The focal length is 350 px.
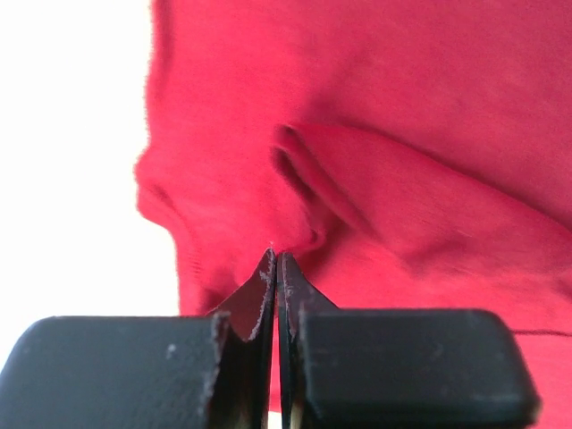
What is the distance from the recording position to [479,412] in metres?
0.029

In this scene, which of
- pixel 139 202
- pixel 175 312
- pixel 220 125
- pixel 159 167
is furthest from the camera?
pixel 175 312

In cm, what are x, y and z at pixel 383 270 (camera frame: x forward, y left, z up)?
(17.5, -4.8, -2.7)

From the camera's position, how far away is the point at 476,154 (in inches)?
5.12

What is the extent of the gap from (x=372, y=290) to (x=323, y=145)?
8.0 centimetres

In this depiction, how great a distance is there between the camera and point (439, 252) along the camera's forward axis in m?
0.152

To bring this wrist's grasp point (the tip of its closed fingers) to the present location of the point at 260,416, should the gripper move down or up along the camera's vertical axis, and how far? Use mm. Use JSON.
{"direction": "down", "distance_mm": 24}

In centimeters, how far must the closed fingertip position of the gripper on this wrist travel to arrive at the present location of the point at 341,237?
4.1

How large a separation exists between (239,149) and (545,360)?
0.175 metres

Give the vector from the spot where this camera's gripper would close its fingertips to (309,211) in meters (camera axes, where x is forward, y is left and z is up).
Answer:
(0.027, -0.015, 0.021)

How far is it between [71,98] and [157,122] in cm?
7.2

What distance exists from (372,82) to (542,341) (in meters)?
0.135

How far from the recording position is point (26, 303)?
437mm

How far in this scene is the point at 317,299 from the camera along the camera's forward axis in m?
0.092

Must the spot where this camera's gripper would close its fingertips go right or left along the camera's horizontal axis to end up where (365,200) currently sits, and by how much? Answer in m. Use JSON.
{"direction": "right", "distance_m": 0.039}

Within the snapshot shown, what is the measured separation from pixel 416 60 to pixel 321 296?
9.1cm

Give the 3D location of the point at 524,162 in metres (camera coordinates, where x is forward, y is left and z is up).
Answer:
(0.124, -0.085, 0.019)

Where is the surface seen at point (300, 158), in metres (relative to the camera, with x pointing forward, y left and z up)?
(0.166, -0.007, 0.027)

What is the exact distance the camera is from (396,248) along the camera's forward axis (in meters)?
0.161

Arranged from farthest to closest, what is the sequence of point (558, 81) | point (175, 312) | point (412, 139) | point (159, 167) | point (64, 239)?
1. point (64, 239)
2. point (175, 312)
3. point (159, 167)
4. point (412, 139)
5. point (558, 81)

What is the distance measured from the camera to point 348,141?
0.497ft

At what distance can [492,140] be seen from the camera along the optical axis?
125 mm

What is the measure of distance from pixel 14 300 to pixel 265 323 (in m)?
0.518

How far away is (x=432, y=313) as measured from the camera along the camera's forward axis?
0.113 ft

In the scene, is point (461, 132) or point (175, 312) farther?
point (175, 312)

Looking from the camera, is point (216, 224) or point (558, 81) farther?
point (216, 224)

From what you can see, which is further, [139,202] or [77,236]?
[77,236]
